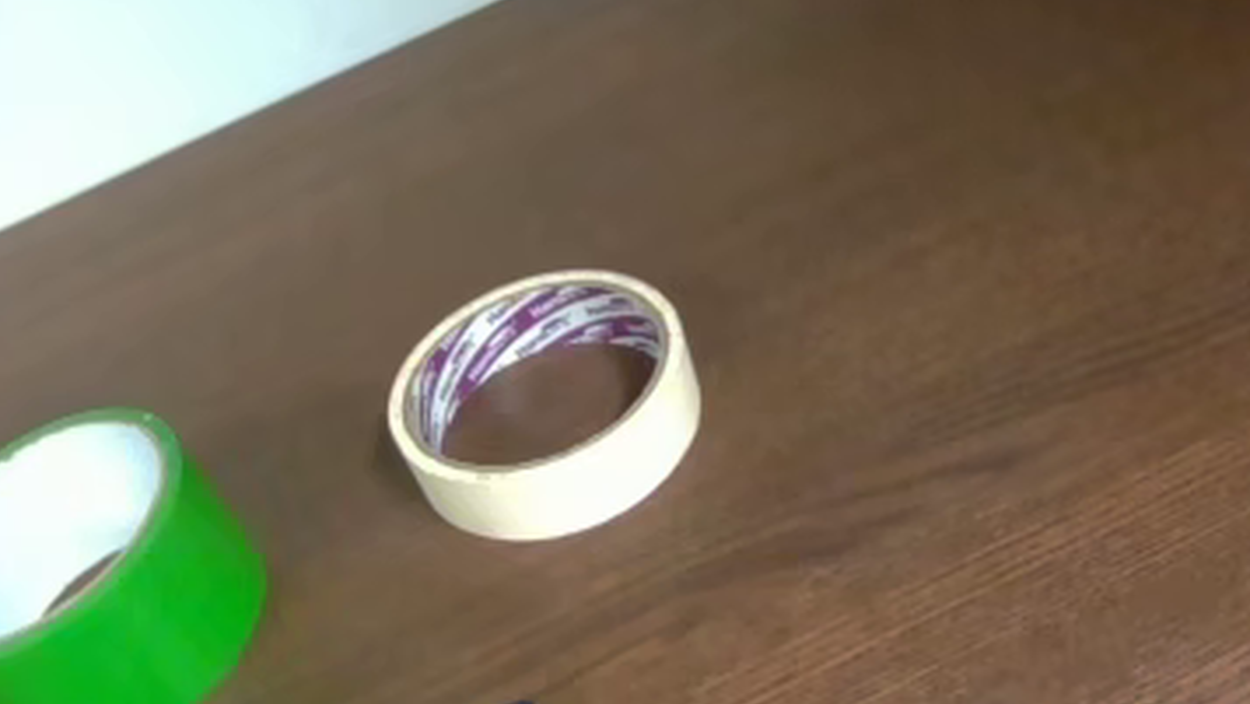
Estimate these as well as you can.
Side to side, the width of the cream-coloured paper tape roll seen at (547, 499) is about eighty-five millimetres.
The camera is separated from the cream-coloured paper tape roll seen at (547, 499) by three hundred eleven millimetres.
